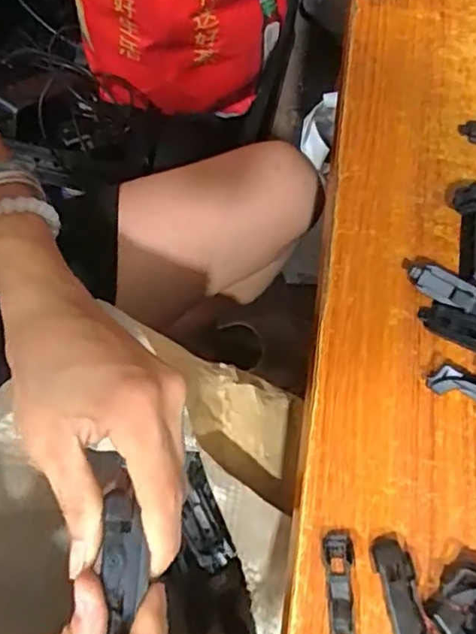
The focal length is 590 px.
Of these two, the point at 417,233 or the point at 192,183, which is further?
the point at 192,183

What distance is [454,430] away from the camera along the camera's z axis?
0.324 m

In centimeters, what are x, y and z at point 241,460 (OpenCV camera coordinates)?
(0.2, 8.7, 39.7)

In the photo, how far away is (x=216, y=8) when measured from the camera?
0.580 metres

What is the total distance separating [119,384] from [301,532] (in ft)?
0.412

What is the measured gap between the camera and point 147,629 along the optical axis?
23.8cm

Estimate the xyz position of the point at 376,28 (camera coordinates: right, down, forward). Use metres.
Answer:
(0.104, -0.216, 0.410)

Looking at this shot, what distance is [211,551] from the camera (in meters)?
0.702

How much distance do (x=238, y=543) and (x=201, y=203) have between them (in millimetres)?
231

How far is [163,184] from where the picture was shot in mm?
446

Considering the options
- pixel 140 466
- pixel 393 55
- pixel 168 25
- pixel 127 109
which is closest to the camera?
pixel 140 466

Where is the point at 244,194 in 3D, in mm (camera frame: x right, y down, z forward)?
(5, -96, 445)

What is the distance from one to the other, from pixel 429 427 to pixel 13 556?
0.952ft

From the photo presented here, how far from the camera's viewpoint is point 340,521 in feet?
1.009

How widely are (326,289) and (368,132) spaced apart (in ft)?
0.386

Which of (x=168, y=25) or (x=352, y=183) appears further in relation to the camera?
(x=168, y=25)

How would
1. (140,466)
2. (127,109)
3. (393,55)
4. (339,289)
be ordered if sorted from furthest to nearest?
1. (127,109)
2. (393,55)
3. (339,289)
4. (140,466)

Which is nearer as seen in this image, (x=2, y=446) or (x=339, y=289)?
(x=339, y=289)

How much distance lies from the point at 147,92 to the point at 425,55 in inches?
15.90

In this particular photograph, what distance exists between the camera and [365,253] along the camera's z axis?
35.3cm

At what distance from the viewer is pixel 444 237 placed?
360 millimetres

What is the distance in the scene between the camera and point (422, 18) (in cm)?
41.3

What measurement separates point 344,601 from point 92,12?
621mm
